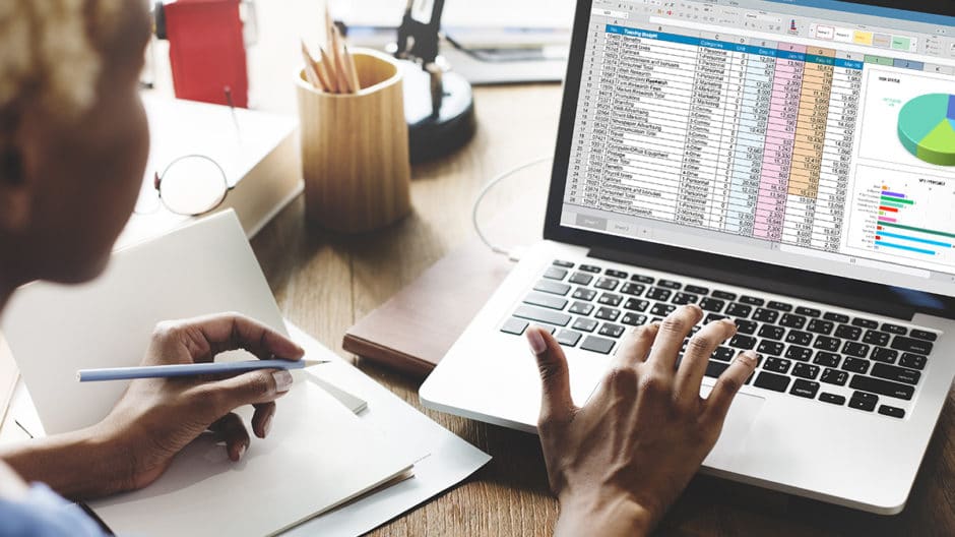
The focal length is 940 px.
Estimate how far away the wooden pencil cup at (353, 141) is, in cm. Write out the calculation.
Edges: (353, 49), (367, 232)
Actual size ~ 21.5 cm
Size in the image = sqrt((367 - 353)**2 + (232 - 49)**2) = 184 px
Depth = focal length * actual size / size in the image = 940 * 21.5 / 184 = 109.8 cm
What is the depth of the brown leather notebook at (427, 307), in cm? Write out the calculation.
Edges: (376, 363), (491, 249)
Actual size ~ 16.6 cm
Size in the image = sqrt((491 - 376)**2 + (363 - 249)**2) = 162 px
Depth = focal length * actual size / size in the image = 940 * 16.6 / 162 = 96.3 cm
